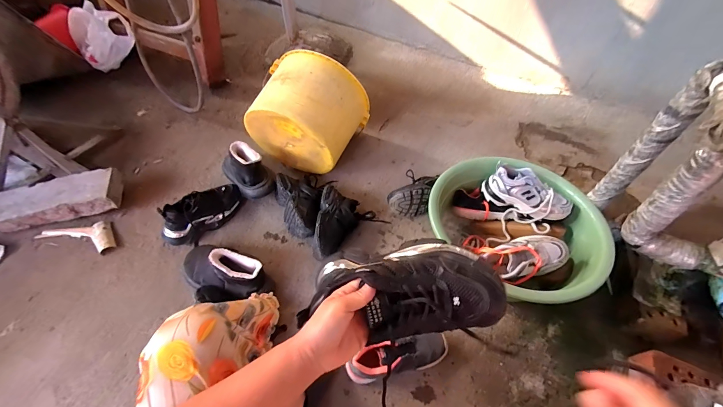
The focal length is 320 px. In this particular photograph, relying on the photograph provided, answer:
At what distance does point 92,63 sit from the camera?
143.9cm

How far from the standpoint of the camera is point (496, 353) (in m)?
0.791

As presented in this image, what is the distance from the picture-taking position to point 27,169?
1.101m

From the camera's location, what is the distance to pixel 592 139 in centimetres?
127.6

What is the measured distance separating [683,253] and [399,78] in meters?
1.231

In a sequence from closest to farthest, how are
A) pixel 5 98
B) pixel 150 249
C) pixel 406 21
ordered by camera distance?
pixel 150 249 < pixel 5 98 < pixel 406 21

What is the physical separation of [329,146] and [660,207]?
798mm

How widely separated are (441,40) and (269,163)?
1017 mm

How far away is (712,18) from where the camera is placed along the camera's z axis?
3.471ft

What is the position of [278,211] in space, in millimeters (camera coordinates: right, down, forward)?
(-269, 26, 1041)

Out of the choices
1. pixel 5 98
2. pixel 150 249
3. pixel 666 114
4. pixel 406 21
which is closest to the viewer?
pixel 666 114

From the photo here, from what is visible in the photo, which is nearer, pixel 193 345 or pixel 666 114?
pixel 193 345

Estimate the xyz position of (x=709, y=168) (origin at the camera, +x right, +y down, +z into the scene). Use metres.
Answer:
(0.554, -0.056, 0.510)

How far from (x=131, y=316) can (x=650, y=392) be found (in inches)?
40.20

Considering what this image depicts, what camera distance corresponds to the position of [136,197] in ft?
3.540

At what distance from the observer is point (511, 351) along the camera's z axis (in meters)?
0.796

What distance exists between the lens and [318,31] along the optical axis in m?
1.606

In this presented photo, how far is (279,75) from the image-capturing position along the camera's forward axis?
3.431 feet

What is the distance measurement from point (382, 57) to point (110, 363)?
1.545 meters

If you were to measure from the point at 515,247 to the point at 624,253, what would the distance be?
1.208 ft

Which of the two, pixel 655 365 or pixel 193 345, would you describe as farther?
pixel 655 365

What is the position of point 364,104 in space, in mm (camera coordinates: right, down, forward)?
(11, -355, 1147)

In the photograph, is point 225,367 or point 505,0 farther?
point 505,0
